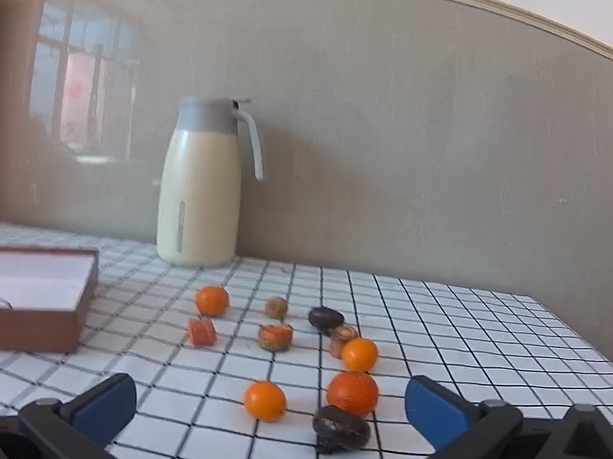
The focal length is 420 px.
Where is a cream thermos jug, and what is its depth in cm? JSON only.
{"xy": [202, 197], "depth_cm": 63.1}
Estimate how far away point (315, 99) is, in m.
0.697
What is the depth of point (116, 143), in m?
0.756
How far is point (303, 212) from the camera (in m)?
0.755
